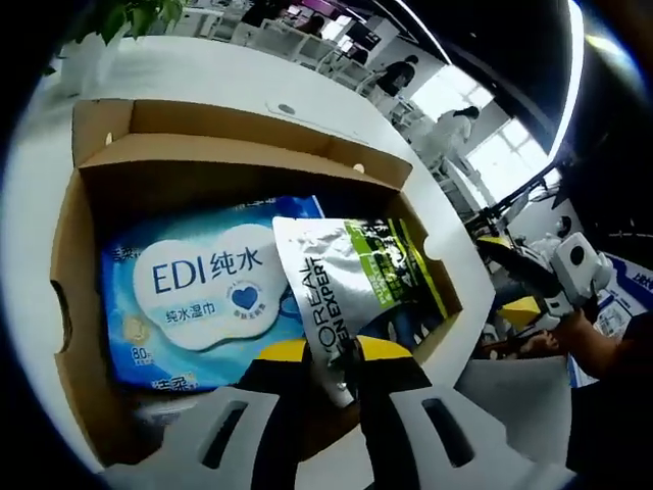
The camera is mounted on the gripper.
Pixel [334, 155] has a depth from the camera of 31 cm.
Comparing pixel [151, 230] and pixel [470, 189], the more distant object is pixel [470, 189].
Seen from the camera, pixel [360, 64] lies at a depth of 231 cm.
